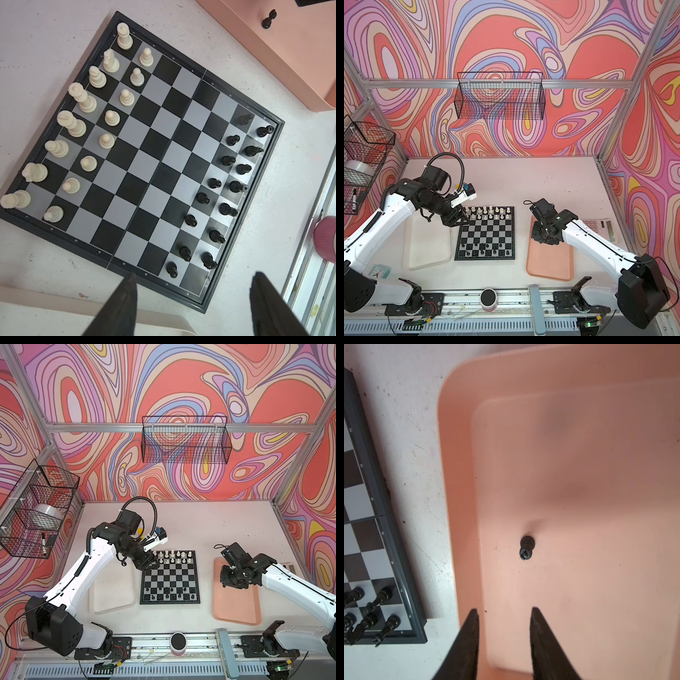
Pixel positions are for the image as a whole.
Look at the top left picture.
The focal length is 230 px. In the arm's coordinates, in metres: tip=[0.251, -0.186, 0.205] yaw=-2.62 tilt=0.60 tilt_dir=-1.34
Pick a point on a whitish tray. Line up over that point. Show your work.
Whitish tray: at (4, 325)
Where the gripper would land: (160, 223)
Gap right in the image ≈ -0.162 m
Gap up in the image ≈ -0.096 m
Image right, in the arm's axes = (cos(yaw), sin(yaw)) = (cos(-2.62), sin(-2.62)) = (-0.867, -0.498)
Image up, in the arm's axes = (-sin(yaw), cos(yaw)) = (0.498, -0.867)
Move = gap right * image right + gap up * image up = -0.162 * (-0.867, -0.498) + (-0.096) * (0.498, -0.867) = (0.093, 0.164) m
Target = tip + move = (0.251, -0.186) + (0.093, 0.164) = (0.344, -0.022) m
Length of the move = sqrt(0.093^2 + 0.164^2) = 0.189 m
Lined up to begin with (within 0.02 m)? 0.189 >= 0.02, so no
